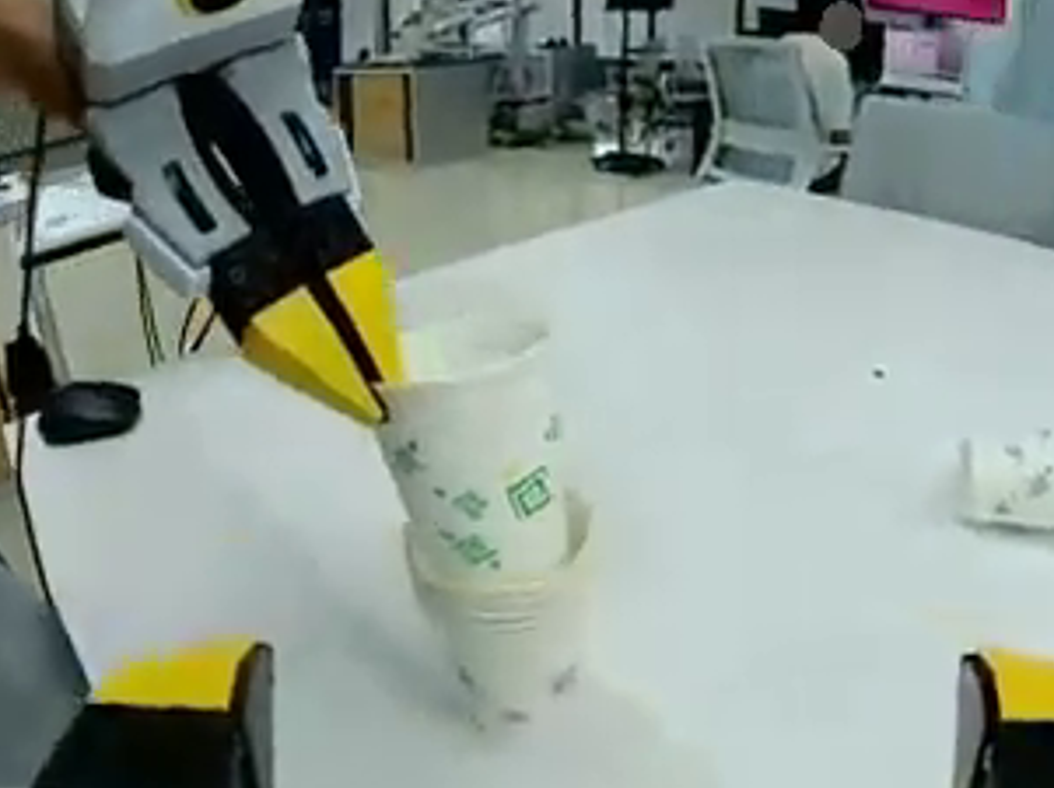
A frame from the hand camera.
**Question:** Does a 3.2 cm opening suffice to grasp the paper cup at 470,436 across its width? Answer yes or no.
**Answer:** no

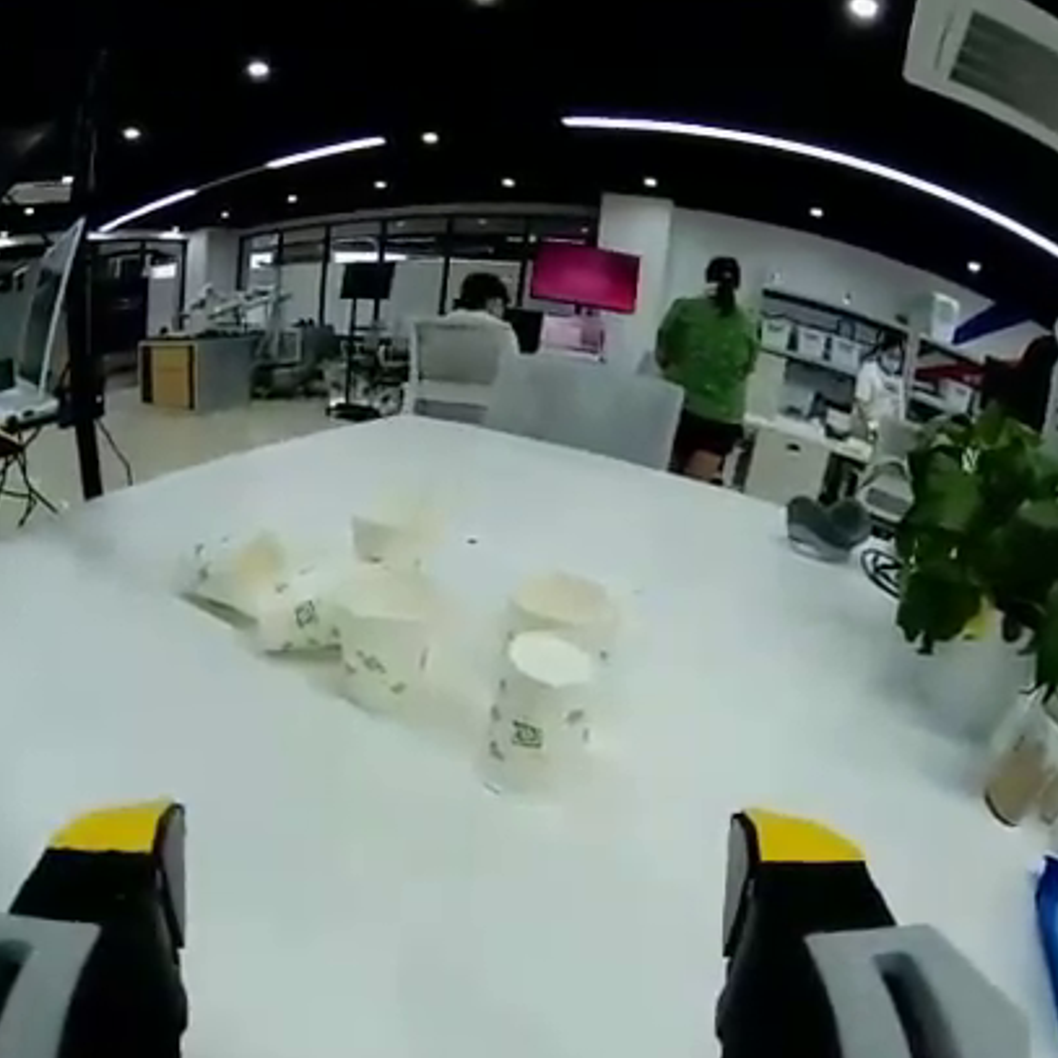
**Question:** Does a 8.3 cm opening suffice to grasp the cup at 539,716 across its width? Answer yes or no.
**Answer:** yes

